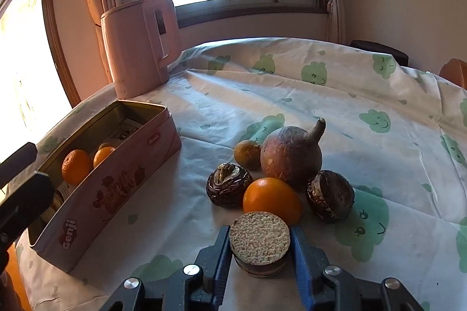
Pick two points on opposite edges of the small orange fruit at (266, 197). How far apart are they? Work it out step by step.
Physical size ~ 3.8 cm
Opposite edges: (245, 191), (302, 208)
Size in pixels = sqrt((302 - 245)**2 + (208 - 191)**2) = 59 px
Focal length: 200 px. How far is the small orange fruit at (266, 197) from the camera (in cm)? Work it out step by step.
Depth = focal length * physical size / size in pixels = 200 * 3.8 / 59 = 12.9 cm
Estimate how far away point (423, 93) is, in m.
0.22
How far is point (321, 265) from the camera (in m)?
0.08
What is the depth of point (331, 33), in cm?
166.0
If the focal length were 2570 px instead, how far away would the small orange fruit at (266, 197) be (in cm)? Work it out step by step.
Depth = focal length * physical size / size in pixels = 2570 * 3.8 / 59 = 165.5 cm
